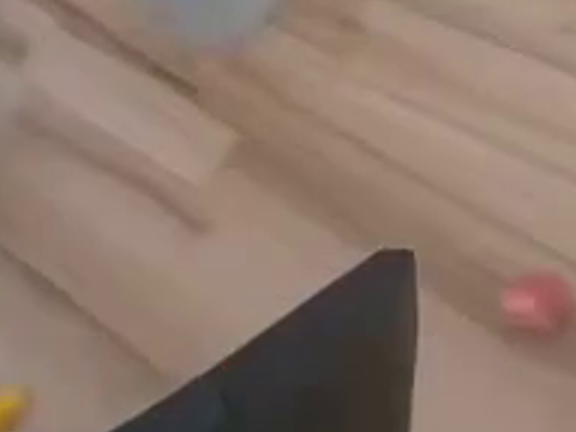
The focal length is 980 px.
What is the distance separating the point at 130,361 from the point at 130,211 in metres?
0.10

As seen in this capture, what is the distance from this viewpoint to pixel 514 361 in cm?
48.4

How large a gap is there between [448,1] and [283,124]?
5.02 inches

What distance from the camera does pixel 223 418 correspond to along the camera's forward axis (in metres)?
0.07

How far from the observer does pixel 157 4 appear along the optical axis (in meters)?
0.63

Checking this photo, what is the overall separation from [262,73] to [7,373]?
0.23m

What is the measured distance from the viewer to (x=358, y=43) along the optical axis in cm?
61.3

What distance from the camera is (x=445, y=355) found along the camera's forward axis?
50.4 centimetres

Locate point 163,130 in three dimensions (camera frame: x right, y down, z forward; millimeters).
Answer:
(-76, -56, 658)

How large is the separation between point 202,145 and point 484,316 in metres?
0.23

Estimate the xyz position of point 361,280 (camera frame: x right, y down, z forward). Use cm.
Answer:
(0.8, 0.6, 9.9)

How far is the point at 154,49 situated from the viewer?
0.69 metres

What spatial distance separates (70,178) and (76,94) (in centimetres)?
6.8

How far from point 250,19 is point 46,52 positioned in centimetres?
17.2

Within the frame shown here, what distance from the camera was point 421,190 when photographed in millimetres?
549

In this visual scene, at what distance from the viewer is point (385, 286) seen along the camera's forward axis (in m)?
0.10

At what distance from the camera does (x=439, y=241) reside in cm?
53.1

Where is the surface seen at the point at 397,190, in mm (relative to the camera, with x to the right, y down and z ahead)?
(63, -14, 557)
